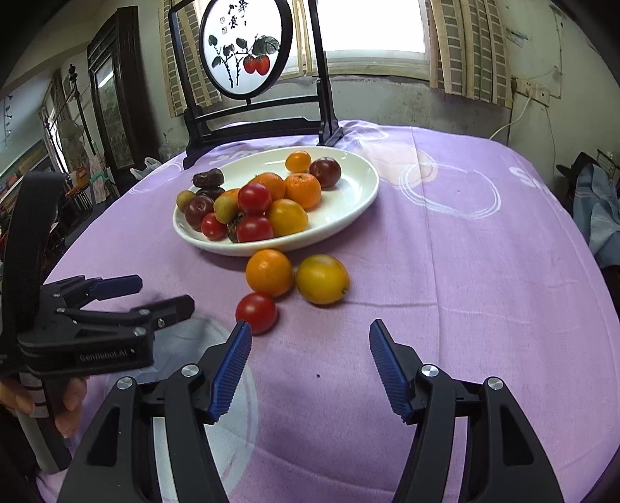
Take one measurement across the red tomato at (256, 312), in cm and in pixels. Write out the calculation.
Actual size ≈ 2.9 cm
Opposite edges: (241, 299), (272, 325)
Size in the image = sqrt((272 - 241)^2 + (325 - 299)^2) = 40 px
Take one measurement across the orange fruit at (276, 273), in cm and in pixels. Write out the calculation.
Actual size ≈ 3.7 cm
Opposite edges: (246, 266), (293, 278)
Size in the image = sqrt((293 - 246)^2 + (278 - 266)^2) = 49 px
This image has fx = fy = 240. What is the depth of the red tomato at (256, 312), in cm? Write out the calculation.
Distance = focal length * actual size / size in the image = 240 * 2.9 / 40 = 17.4 cm
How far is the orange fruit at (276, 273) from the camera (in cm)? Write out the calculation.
Distance = focal length * actual size / size in the image = 240 * 3.7 / 49 = 18.1 cm
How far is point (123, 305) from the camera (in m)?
0.205
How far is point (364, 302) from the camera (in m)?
0.180
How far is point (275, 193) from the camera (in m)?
0.226
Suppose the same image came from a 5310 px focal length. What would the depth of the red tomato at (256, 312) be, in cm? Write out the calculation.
Distance = focal length * actual size / size in the image = 5310 * 2.9 / 40 = 385.0 cm
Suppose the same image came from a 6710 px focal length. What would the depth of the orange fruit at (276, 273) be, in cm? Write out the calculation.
Distance = focal length * actual size / size in the image = 6710 * 3.7 / 49 = 506.7 cm
